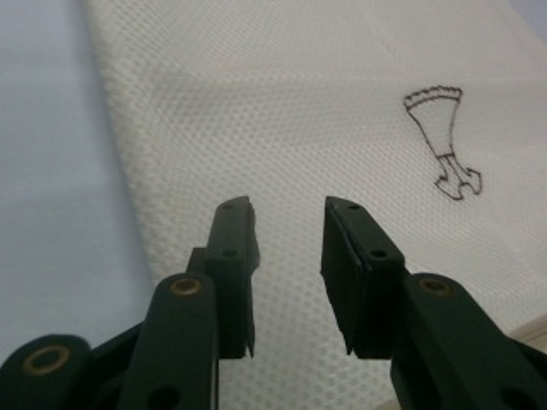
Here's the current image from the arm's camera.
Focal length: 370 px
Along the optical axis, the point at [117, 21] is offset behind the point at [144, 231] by 0.036 meters.
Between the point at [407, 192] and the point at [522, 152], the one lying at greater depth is the point at [522, 152].
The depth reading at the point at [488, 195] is 0.253 meters.
